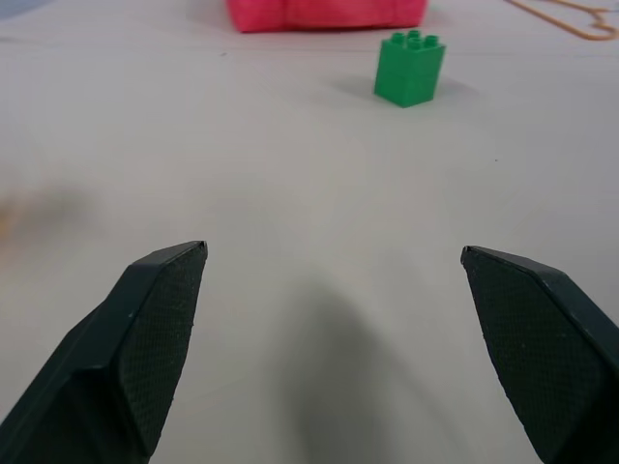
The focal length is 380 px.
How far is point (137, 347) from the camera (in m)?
0.064
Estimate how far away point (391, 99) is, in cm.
25.3
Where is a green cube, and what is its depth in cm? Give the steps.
Position in the image: (411, 57)
Opposite edges: (379, 61), (439, 75)
Size in pixels = √((439 − 379)² + (75 − 61)²) = 62 px
Real size ≈ 4.0 cm
Distance = focal length × real size / size in pixels = 380 × 4.0 / 62 = 24.5 cm
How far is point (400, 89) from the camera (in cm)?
24.4
